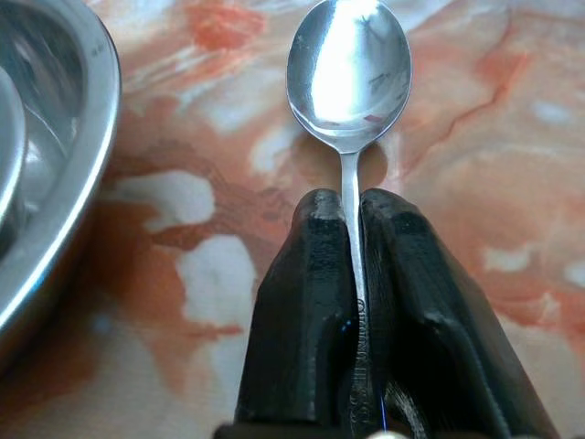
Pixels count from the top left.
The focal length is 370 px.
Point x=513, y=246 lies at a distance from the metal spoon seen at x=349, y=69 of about 7 centimetres.
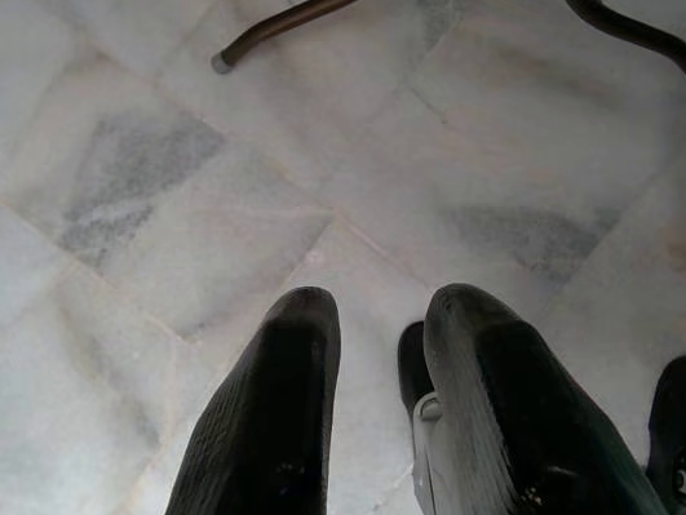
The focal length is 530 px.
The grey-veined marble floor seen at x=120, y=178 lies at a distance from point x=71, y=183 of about 7 centimetres.
